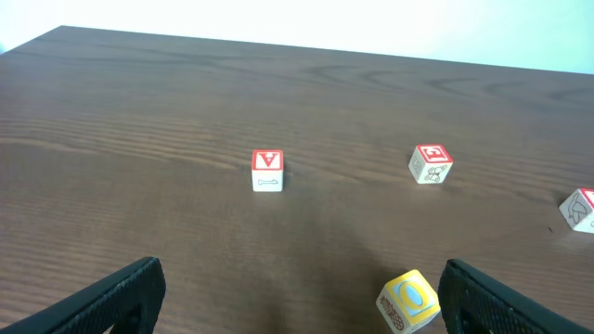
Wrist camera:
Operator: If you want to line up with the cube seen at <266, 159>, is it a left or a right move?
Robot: left
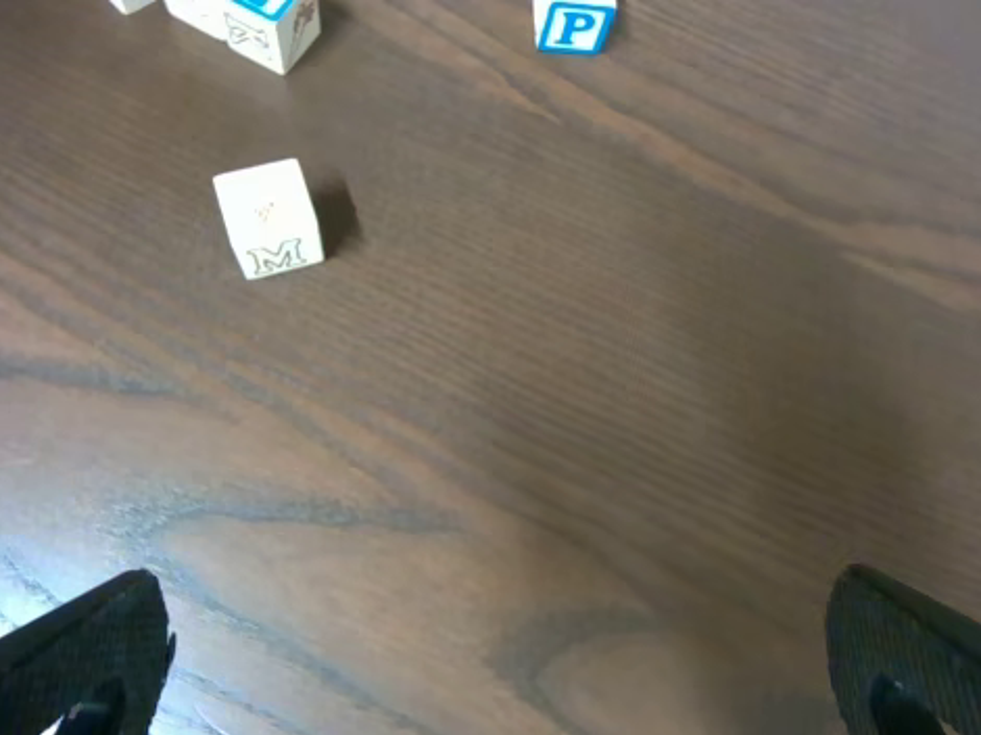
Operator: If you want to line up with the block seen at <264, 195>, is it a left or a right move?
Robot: left
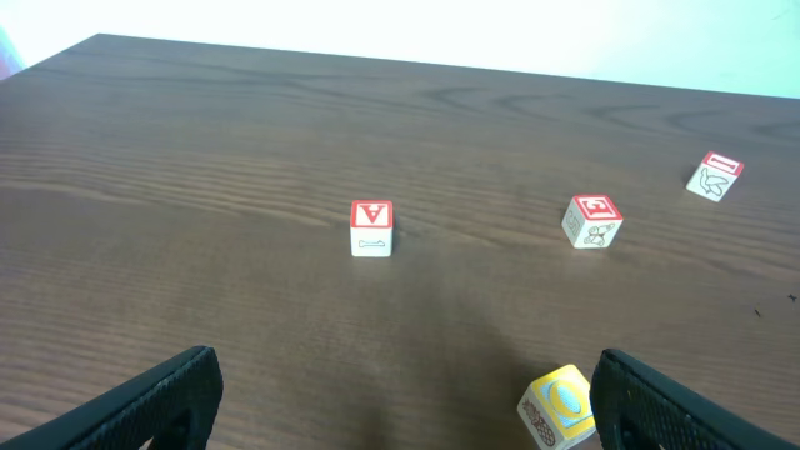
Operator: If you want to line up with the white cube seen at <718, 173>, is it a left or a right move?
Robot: right
